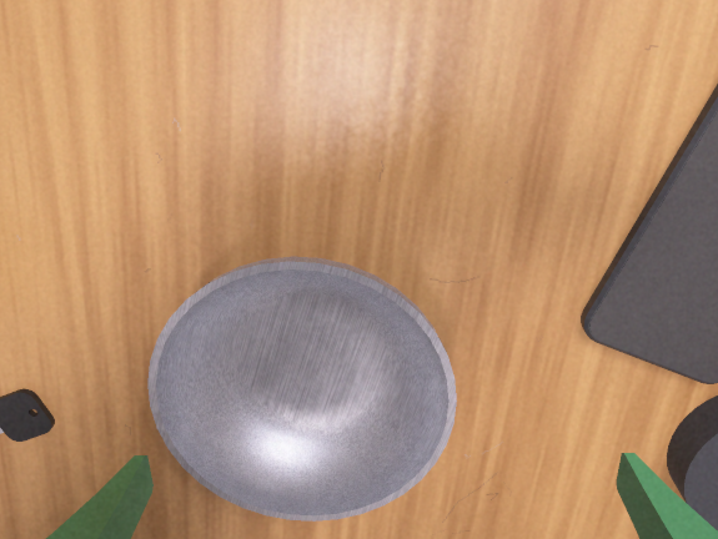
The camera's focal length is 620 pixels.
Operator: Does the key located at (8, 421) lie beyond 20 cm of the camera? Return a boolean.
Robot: True
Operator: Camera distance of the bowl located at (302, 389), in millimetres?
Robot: Maybe 269 mm.
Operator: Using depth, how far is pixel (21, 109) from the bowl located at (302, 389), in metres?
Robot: Straight line: 0.153 m.
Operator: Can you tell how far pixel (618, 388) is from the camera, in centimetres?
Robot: About 26.4 cm from the camera.
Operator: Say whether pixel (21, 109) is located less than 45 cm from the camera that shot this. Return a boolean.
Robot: True
